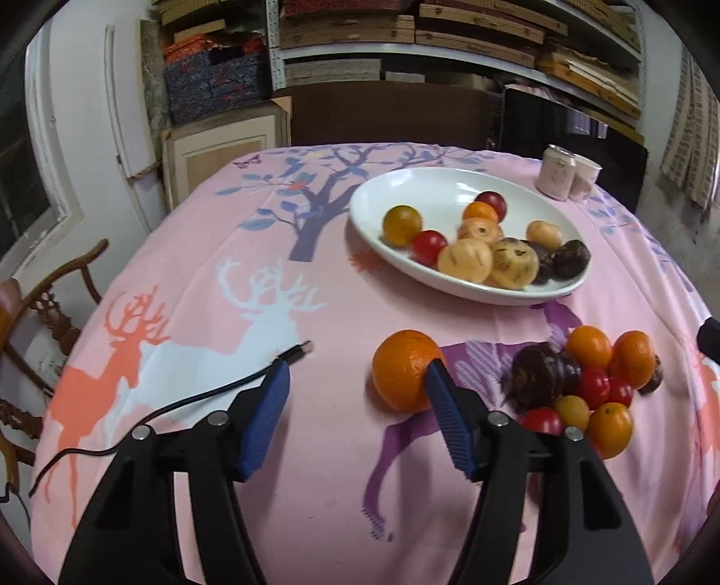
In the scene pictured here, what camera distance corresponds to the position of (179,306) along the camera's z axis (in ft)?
0.654

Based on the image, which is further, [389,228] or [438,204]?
[438,204]

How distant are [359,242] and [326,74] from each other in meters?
1.056

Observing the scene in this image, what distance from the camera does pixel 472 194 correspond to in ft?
1.070

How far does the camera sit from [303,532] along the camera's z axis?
0.098 m

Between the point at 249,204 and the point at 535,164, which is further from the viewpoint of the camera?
the point at 535,164

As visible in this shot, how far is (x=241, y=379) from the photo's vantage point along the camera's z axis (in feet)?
0.527

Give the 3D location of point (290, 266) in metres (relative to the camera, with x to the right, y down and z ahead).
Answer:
(-0.058, -0.028, 0.242)

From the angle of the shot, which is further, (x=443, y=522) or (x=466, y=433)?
(x=443, y=522)

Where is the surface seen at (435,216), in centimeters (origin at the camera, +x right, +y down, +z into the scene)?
(8.9, -9.1, 29.4)

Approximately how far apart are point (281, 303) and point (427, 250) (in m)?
0.121

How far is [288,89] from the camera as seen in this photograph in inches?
34.13

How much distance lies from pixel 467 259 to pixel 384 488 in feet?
0.495

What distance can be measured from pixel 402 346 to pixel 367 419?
0.050 meters

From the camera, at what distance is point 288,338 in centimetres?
18.6

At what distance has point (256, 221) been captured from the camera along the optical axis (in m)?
0.299

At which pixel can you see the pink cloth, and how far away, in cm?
(315,450), 13.2 cm

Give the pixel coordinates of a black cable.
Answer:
[180, 401]

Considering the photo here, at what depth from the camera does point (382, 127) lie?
3.136ft
